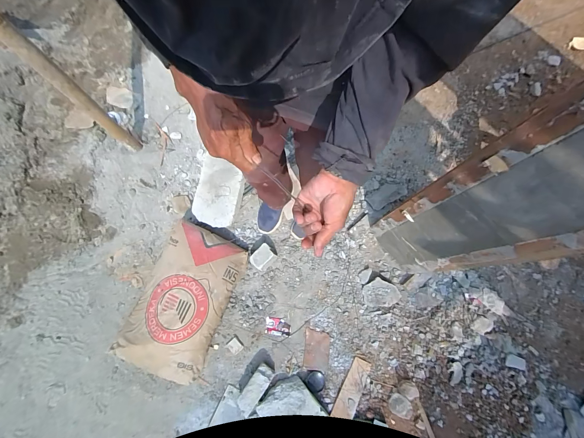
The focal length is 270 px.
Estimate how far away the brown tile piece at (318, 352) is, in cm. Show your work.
Edge pixels: (318, 331), (315, 369)
Physical size ≈ 16.6 cm
Size in the image = sqrt((318 - 315)^2 + (369 - 331)^2) = 38 px
Depth = focal length * physical size / size in the image = 270 * 16.6 / 38 = 117.9 cm
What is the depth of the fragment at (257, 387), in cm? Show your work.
Edge pixels: (269, 368), (240, 414)
Physical size ≈ 21.6 cm
Size in the image = sqrt((269 - 240)^2 + (414 - 368)^2) = 54 px
Depth = focal length * physical size / size in the image = 270 * 21.6 / 54 = 108.0 cm
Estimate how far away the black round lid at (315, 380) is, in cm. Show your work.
Edge pixels: (316, 370), (316, 393)
Physical size ≈ 9.5 cm
Size in the image = 393 - 370 = 23 px
Depth = focal length * physical size / size in the image = 270 * 9.5 / 23 = 111.5 cm
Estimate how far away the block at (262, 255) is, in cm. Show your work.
Edge pixels: (270, 247), (253, 266)
Physical size ≈ 11.5 cm
Size in the image = sqrt((270 - 253)^2 + (266 - 247)^2) = 25 px
Depth = focal length * physical size / size in the image = 270 * 11.5 / 25 = 124.2 cm
